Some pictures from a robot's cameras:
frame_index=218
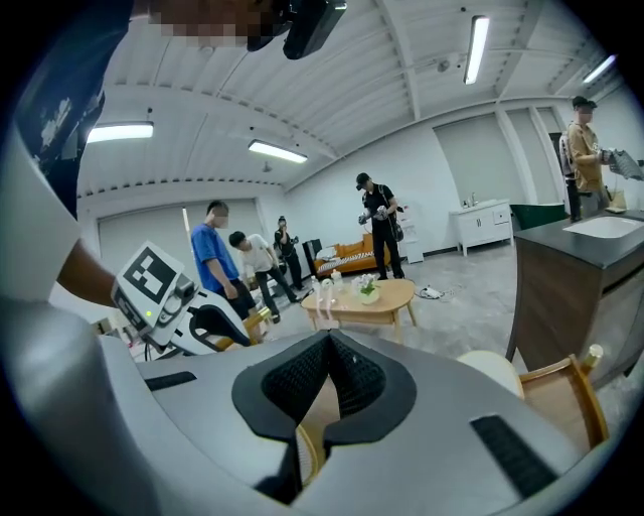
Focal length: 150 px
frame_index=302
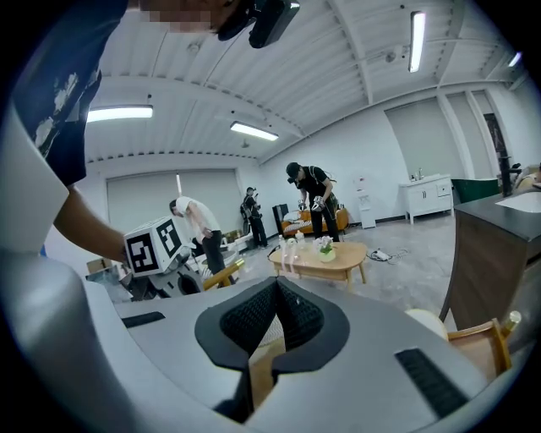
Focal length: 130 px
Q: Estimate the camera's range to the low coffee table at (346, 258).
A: ~88 cm.
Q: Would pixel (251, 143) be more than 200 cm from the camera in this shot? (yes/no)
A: Yes.
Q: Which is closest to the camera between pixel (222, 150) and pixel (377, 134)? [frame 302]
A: Pixel (377, 134).
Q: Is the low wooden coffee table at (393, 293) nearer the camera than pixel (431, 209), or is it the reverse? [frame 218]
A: The low wooden coffee table at (393, 293).
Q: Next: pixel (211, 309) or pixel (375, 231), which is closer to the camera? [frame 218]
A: Pixel (211, 309).
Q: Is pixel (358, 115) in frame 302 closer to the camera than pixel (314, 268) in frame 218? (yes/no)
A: Yes.
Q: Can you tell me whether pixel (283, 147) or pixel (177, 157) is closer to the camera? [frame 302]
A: Pixel (177, 157).
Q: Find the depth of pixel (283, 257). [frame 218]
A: ~304 cm.
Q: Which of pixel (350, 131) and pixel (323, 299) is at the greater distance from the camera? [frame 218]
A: Pixel (350, 131).
